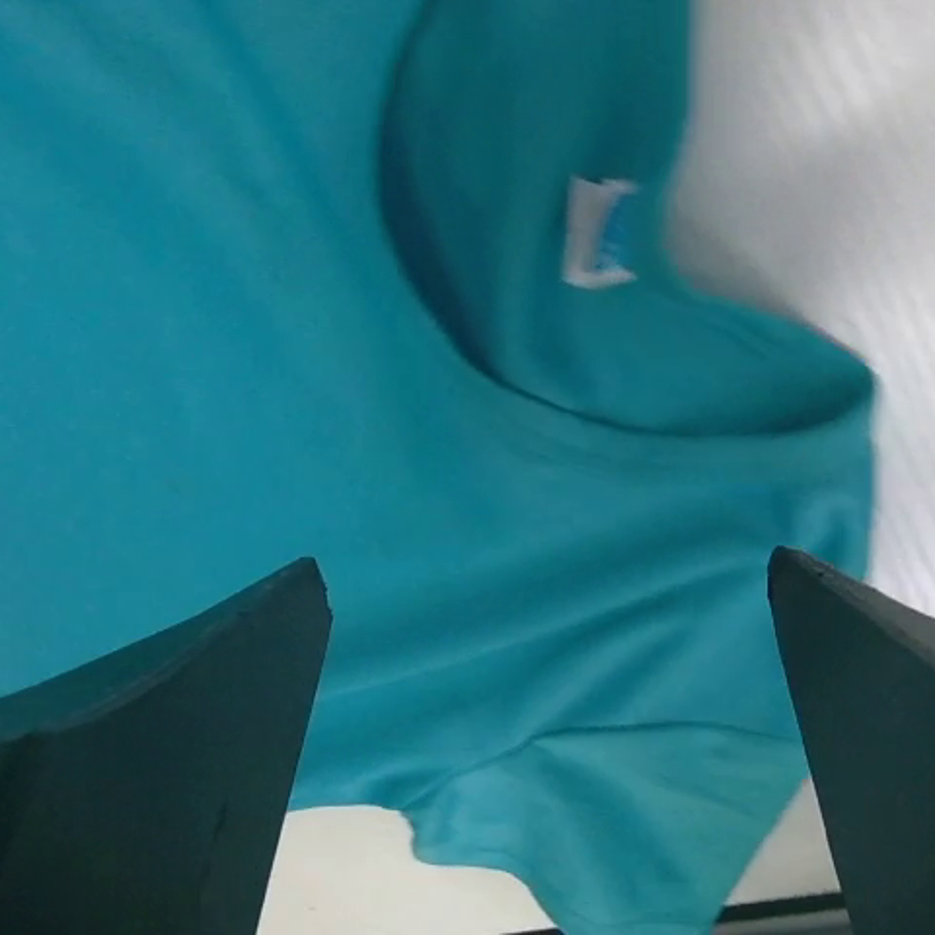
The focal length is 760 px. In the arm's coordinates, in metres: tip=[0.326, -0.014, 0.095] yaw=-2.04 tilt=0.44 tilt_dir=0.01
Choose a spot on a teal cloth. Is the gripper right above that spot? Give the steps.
Teal cloth: pixel (256, 320)
Going straight down, the gripper lands at: (612, 404)
Offset right in the picture ≈ -0.109 m
Offset up in the picture ≈ 0.020 m
Picture right, in the arm's axes = (cos(yaw), sin(yaw)) = (cos(-2.04), sin(-2.04)) = (-0.452, -0.892)
Picture up, in the arm's axes = (-sin(yaw), cos(yaw)) = (0.892, -0.452)
Move = offset right × picture right + offset up × picture up = -0.109 × (-0.452, -0.892) + 0.020 × (0.892, -0.452) = (0.067, 0.088) m
Goal = tip + move = (0.326, -0.014) + (0.067, 0.088) = (0.393, 0.074) m
Length of the move = √(0.067² + 0.088²) = 0.111 m
Lined up (within 0.02 m)? 0.111 ≥ 0.02, so no
